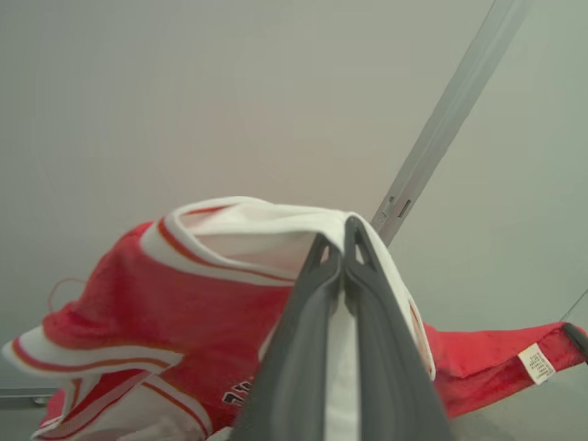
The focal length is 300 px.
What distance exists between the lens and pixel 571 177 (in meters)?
0.553

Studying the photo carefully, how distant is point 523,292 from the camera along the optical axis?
2.301 feet

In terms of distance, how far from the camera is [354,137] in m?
0.384

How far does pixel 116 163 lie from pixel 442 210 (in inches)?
19.19

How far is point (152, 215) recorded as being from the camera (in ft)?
1.198

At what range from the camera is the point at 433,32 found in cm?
33.9

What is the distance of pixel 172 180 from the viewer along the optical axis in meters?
0.351

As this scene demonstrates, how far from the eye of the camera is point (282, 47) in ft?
1.013

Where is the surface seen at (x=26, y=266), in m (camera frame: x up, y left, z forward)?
(-0.050, 0.293, 0.356)

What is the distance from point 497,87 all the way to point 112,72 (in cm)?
49.4

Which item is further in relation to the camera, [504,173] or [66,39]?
[504,173]

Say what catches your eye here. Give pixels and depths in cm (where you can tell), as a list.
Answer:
- small white label (536, 362)
- garment (185, 294)
- metal rail (442, 122): 41.1 cm
- plain pale wall (124, 91): 29.5 cm

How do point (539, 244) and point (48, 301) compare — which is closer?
point (48, 301)

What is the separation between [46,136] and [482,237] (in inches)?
27.51

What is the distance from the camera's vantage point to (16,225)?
13.00 inches

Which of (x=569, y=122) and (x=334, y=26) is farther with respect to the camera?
(x=569, y=122)

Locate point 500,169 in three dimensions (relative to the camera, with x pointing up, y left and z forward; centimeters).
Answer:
(9.2, -37.6, 49.7)

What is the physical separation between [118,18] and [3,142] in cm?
15.5
